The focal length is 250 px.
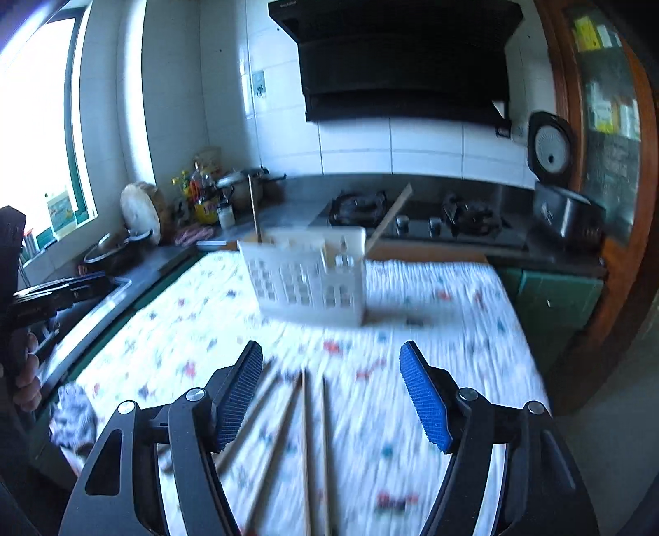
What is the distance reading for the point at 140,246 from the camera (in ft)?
3.044

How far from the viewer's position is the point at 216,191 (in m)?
0.996

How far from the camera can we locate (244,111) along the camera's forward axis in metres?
1.044

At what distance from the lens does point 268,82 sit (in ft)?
3.062

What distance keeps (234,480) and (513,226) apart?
3.548 ft

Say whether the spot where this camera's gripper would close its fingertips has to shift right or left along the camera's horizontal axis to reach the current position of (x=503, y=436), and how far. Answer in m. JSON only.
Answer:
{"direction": "right", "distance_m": 0.055}

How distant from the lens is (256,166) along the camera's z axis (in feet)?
3.948

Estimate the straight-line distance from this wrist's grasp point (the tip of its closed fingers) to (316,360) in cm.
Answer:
23.2

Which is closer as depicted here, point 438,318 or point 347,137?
point 438,318

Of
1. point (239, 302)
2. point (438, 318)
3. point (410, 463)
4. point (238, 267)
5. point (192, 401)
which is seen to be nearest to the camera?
point (192, 401)

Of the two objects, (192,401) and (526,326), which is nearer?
(192,401)

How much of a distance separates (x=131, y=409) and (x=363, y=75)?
113.8 centimetres

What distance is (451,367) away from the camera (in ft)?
1.004

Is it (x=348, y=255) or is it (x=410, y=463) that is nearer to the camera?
(x=410, y=463)

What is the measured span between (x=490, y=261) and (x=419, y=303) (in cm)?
35.7

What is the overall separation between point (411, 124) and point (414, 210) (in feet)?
1.307

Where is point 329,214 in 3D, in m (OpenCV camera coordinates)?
(0.004, -0.251, 0.942)

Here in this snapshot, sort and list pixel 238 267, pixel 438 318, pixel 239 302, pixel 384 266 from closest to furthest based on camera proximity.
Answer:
pixel 438 318 → pixel 239 302 → pixel 384 266 → pixel 238 267

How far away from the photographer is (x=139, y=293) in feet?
2.136

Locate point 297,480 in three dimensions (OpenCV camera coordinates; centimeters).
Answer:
(-3.2, 20.7, 20.3)

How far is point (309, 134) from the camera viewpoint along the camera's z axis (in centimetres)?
105.0

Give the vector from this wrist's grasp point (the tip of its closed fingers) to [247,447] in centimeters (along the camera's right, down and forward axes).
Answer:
(-9.4, 15.6, 10.7)

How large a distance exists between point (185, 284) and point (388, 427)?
0.572 metres

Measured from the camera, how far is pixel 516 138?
0.767m

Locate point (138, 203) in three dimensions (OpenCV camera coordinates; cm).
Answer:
(-78.0, -31.8, 79.3)

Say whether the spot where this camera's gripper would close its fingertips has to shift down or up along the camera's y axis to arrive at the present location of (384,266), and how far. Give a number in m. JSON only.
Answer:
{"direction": "up", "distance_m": 0.069}

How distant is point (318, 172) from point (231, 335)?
972mm
